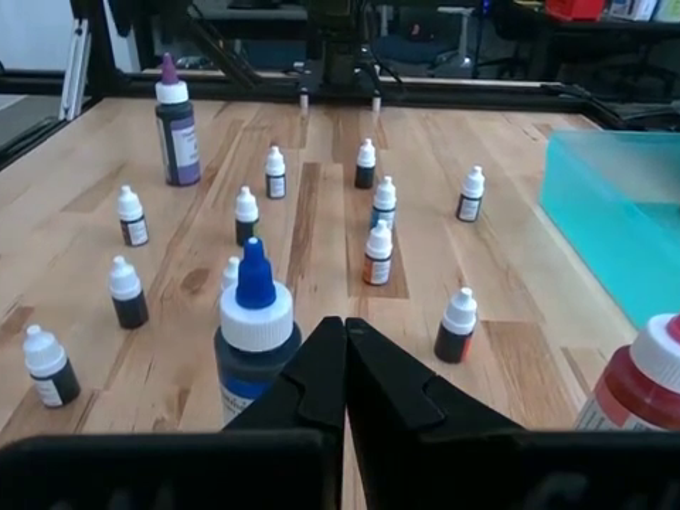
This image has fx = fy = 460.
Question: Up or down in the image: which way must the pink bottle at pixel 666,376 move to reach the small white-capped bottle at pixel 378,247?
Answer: up

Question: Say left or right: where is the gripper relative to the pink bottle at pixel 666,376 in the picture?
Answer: left

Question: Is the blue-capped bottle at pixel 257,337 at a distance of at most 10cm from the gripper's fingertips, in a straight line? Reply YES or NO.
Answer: YES

